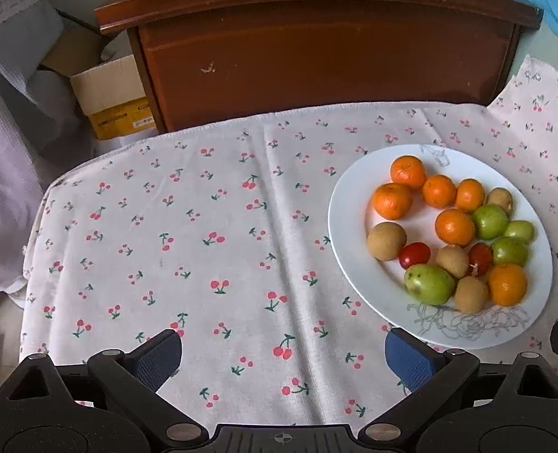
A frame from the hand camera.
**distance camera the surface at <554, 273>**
The camera sees the surface at <554, 273> at a depth of 23.0 centimeters.

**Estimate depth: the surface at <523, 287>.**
Seen from the camera, the surface at <523, 287> lies at a depth of 19.5 centimeters.

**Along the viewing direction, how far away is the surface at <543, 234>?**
The distance between the lens and the surface at <543, 234> is 23.8 centimeters.

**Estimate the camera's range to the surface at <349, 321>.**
From the lens, the surface at <349, 321> is about 22.3 centimeters away.

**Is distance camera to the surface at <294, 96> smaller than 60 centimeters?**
Yes

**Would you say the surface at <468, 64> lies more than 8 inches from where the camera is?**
Yes

